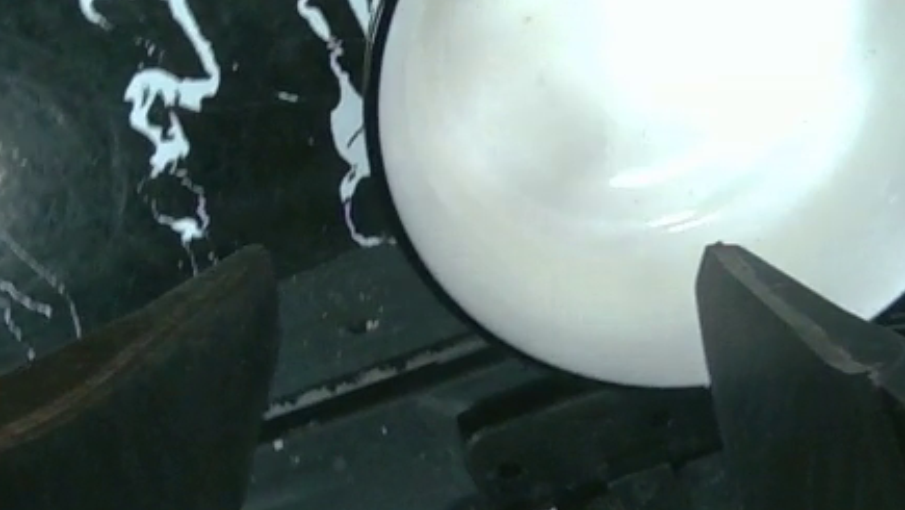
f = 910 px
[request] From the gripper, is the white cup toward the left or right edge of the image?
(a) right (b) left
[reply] a
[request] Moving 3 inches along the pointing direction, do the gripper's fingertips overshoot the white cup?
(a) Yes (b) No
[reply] a
